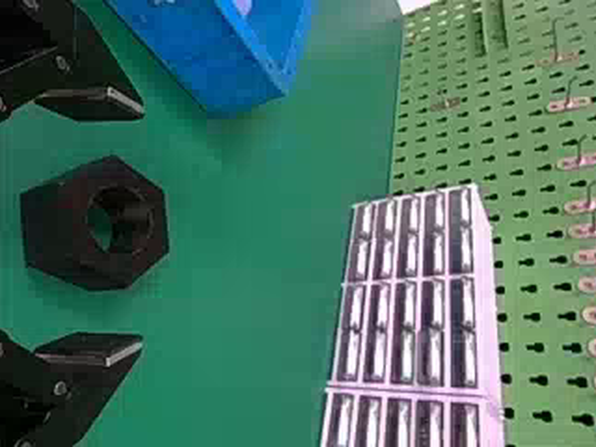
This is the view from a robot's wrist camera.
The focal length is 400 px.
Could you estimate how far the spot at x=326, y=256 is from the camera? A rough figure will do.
65 centimeters.
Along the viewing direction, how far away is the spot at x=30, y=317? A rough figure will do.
28 centimeters.
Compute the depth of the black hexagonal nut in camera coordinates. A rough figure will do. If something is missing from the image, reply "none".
26 centimeters.
